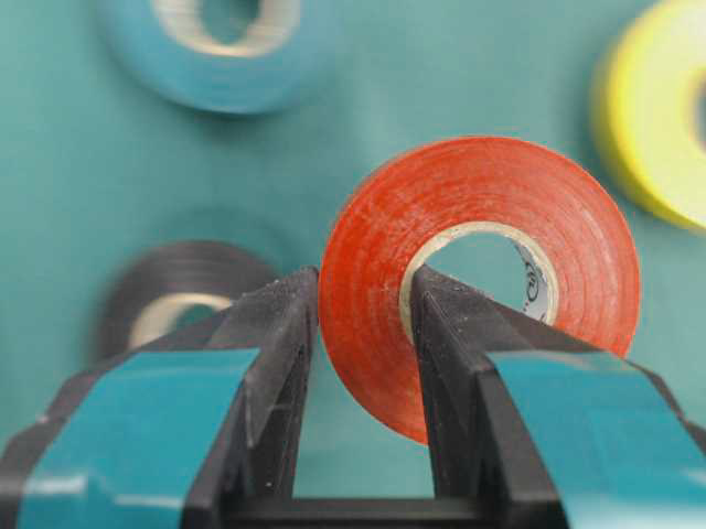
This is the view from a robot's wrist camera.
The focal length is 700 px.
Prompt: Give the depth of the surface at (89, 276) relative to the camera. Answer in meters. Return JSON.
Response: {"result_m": 0.237}

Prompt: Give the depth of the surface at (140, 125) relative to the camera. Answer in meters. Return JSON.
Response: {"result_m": 0.235}

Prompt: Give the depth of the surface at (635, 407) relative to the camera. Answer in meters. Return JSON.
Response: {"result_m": 0.076}

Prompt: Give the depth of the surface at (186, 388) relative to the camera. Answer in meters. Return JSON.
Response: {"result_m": 0.080}

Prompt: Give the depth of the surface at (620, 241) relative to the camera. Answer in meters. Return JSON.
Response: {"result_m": 0.153}

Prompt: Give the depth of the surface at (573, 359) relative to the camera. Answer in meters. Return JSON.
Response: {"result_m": 0.088}

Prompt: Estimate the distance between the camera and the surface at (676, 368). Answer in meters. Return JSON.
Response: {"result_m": 0.247}

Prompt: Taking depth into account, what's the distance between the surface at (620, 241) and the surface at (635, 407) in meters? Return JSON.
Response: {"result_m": 0.085}

